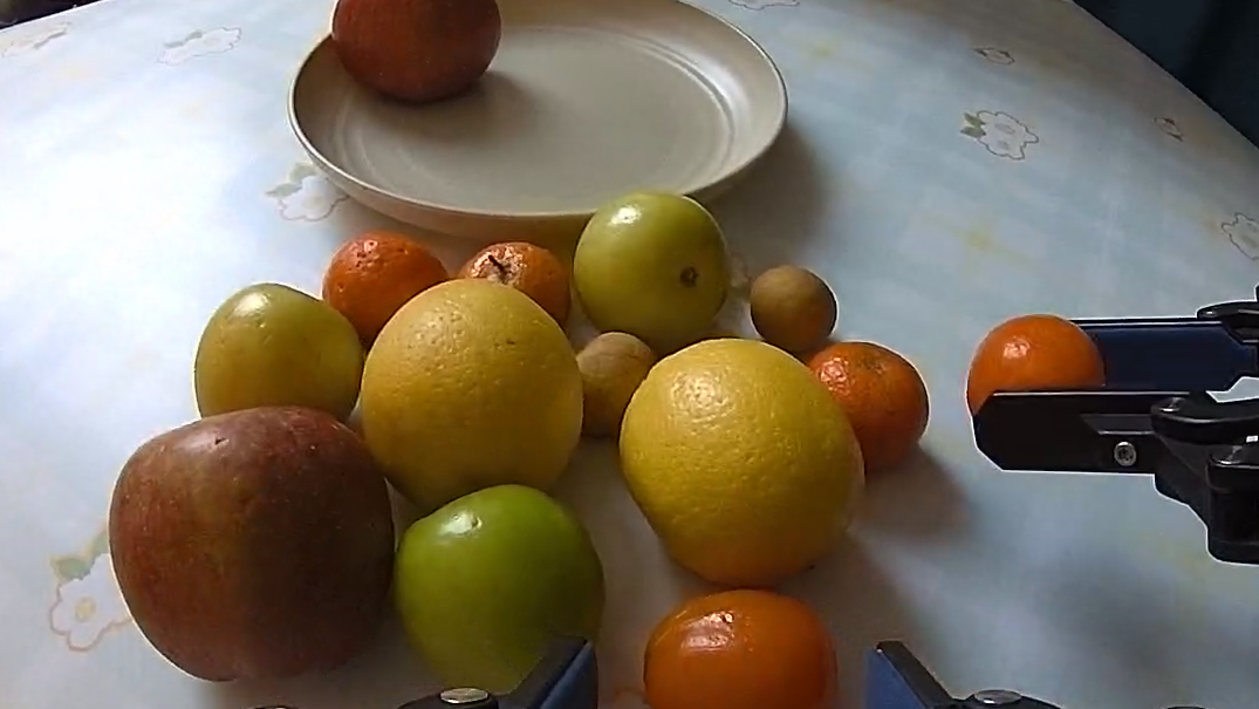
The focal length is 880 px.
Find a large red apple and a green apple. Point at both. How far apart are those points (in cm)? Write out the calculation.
Large red apple: at (252, 544), depth: about 14.9 cm
Green apple: at (498, 585), depth: about 16.8 cm
Gap across the image: about 4.6 cm
Depth gap = 16.8 - 14.9 = 1.9 cm
Total distance = sqrt(gap across the image^2 + depth gap^2) = sqrt(4.6^2 + 1.9^2) = 5.0 cm
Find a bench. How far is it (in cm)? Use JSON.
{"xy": [1037, 46], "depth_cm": 48.3}
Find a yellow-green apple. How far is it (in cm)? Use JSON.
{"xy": [279, 350], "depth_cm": 19.4}
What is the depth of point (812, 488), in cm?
19.3
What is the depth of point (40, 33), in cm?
34.6
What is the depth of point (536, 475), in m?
0.200
